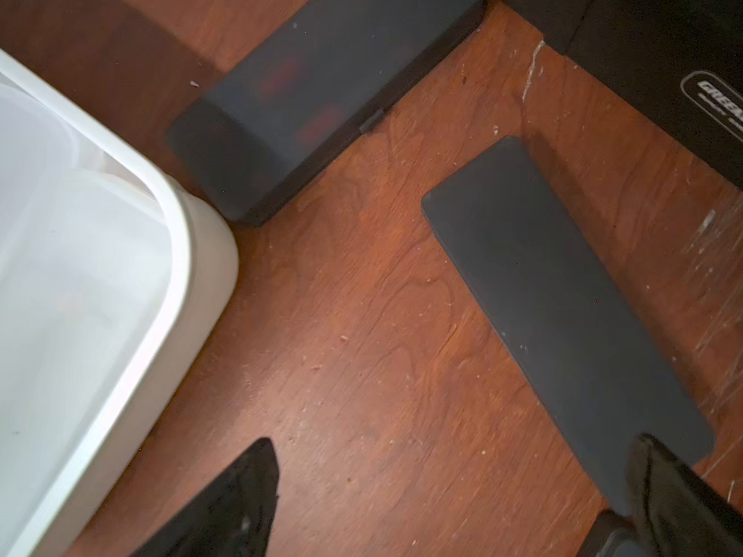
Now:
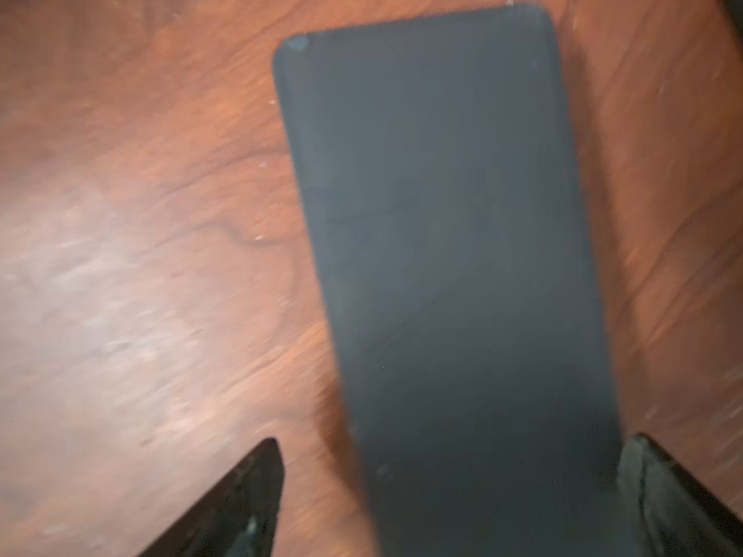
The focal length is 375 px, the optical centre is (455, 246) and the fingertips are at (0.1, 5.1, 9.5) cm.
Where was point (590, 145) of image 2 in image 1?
[561, 170]
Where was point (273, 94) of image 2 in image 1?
[412, 217]
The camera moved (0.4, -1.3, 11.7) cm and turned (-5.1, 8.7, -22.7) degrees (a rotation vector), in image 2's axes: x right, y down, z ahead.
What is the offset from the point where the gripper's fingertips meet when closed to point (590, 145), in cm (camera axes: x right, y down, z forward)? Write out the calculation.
Match in image 1: (561, 170)
Lens distortion: small
Corrected for the turn = (561, 170) rotated by (5.1, -8.7, 22.7) degrees = (531, 174)
Shift in x = 531 - 590 = -59 px
Pixels from centre = 531 - 455 = 76 px
Depth = (focal length * move right - pixels from centre * move ahead) / shift = (375 * 0.4 - 76 * 11.7) / (-59) = (150 - 889.2) / (-59) = -739.2 / (-59) = 12.5 cm
Right of the camera ≈ 4.5 cm
Down from the camera ≈ -3.1 cm
Offset = (right, down, depth) - fingertips = (4.5, -3.1, 12.5) - (0.1, 5.1, 9.5) = (4.4, -8.2, 3.0) cm
Between the fingers? no
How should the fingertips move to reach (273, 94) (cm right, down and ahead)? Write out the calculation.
Match in image 1: (412, 217)
Lens distortion: small
Corrected for the turn = (412, 217) rotated by (5.1, -8.7, 22.7) degrees = (375, 156)
Shift in x = 375 - 273 = 102 px
Pixels from centre = 375 - 455 = -80 px
Depth = (focal length * move right - pixels from centre * move ahead) / shift = (375 * 0.4 - (-80) * 11.7) / 102 = (150 - (-936)) / 102 = 1086 / 102 = 10.6 cm
Right of the camera ≈ -5.2 cm
Down from the camera ≈ -4.0 cm
Offset = (right, down, depth) - fingertips = (-5.2, -4.0, 10.6) - (0.1, 5.1, 9.5) = (-5.3, -9.1, 1.1) cm
Between the fingers? no
